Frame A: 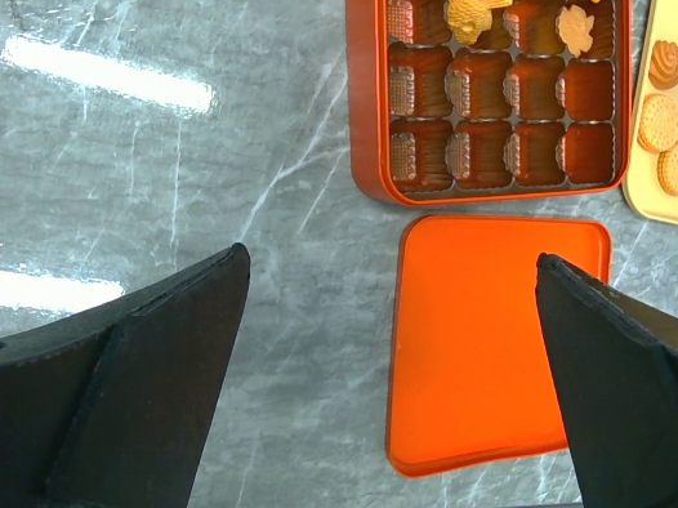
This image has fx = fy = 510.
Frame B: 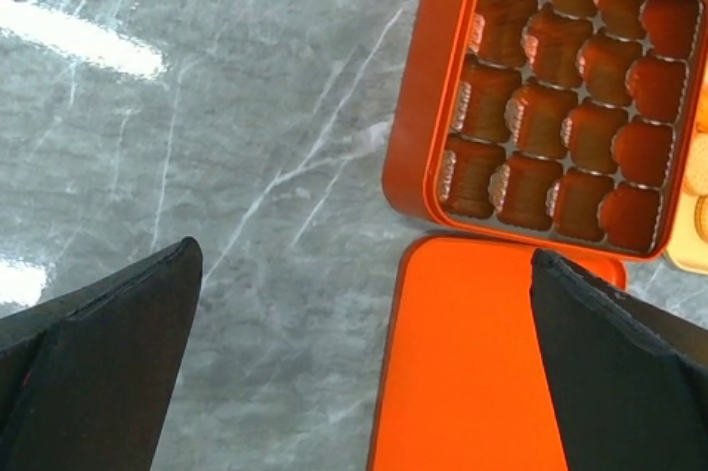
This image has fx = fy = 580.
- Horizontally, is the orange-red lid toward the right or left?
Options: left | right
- right
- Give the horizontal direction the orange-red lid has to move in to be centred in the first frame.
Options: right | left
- left
